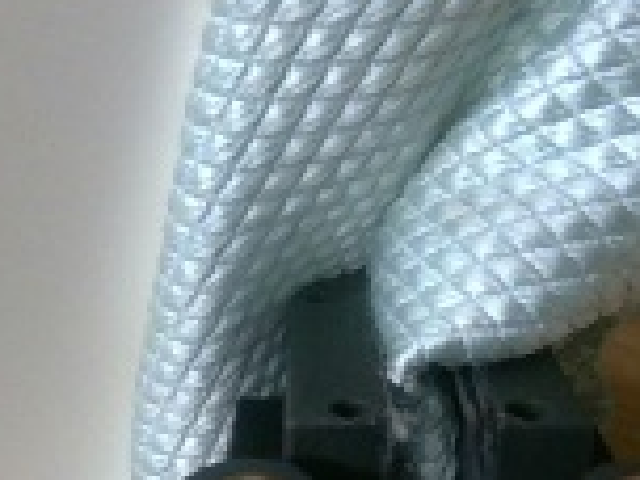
Prompt: Let me know the depth of the cloth at (511, 82).
1) 17.2 inches
2) 5.9 inches
3) 3.5 inches
4) 10.1 inches
Response: 3)

Prompt: How far off is the point at (440, 31) from whoever took this picture?
1) 10.2 inches
2) 3.5 inches
3) 5.9 inches
Response: 2)

Prompt: I want to know how far the point at (393, 98) is from the camera.
1) 3.6 inches
2) 1.8 inches
Response: 1)

Prompt: Compute the depth of the point at (364, 200) in camera coordinates.
1) 5.8 inches
2) 3.6 inches
3) 9.1 inches
4) 2.3 inches
Response: 2)

